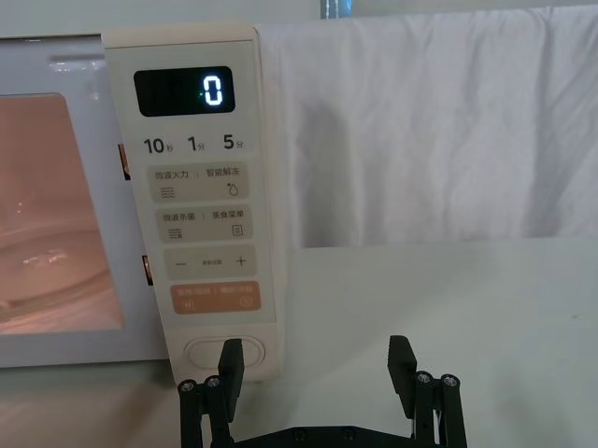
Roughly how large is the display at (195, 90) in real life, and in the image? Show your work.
Physical size ≈ 5.2 cm
Endpoints: (136, 94), (232, 89)
Size in pixels = √((232 - 136)² + (94 - 89)²) = 96 px
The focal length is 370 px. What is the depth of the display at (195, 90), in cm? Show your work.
Depth = focal length · physical size / size in pixels = 370 · 5.2 / 96 = 20.0 cm
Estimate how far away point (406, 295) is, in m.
0.396
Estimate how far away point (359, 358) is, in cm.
31.1
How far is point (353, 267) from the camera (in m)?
0.457
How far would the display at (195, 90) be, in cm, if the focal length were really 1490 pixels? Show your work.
Depth = focal length · physical size / size in pixels = 1490 · 5.2 / 96 = 80.7 cm
